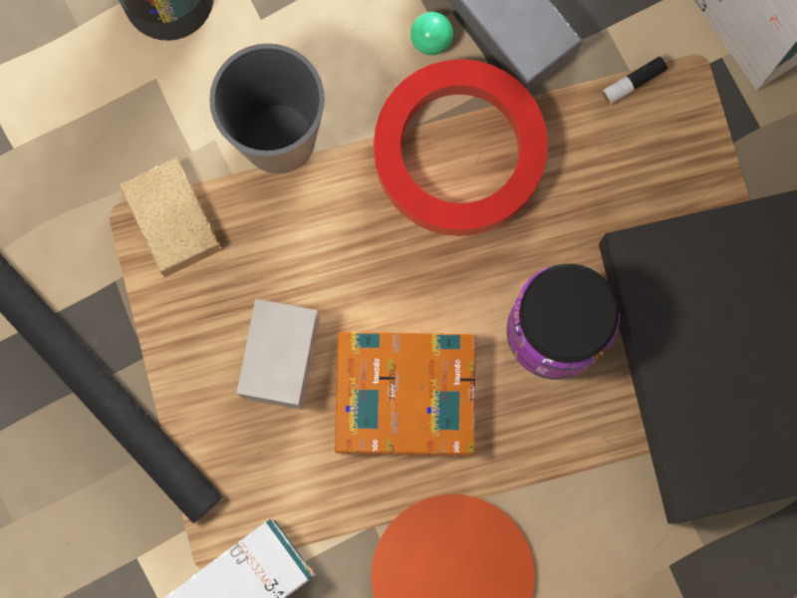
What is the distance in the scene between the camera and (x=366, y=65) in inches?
45.08

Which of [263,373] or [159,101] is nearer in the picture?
[263,373]

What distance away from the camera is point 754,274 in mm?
1084

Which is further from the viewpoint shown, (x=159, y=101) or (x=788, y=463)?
(x=159, y=101)

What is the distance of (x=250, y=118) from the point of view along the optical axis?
44.58 inches

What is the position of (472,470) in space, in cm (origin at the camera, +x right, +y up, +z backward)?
(4.7, -10.8, -111.0)

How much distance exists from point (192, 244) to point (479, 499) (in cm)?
24.0

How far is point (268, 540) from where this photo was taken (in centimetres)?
106.5

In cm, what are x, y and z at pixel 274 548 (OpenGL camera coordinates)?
(-7.5, -15.0, -106.4)

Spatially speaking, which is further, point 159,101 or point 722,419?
point 159,101

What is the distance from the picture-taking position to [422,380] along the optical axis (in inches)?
42.90

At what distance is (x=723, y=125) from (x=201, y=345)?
36.4cm

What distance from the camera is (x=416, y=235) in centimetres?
113.0

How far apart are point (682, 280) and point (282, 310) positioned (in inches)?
9.70

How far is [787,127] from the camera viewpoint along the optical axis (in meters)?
1.14

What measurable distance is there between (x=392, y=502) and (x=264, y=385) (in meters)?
0.11

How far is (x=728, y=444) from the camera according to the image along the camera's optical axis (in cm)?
107.0

